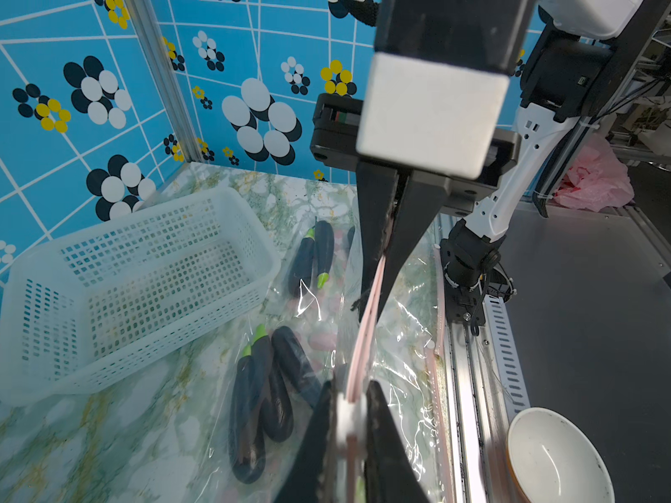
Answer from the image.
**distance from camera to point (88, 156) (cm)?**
59.6 cm

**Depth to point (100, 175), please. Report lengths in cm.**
63.0 cm

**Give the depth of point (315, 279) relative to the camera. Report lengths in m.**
0.579 m

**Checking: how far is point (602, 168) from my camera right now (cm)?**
70.1 cm

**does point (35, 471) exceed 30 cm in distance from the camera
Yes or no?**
Yes

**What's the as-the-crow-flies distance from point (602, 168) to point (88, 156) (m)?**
1.217 m

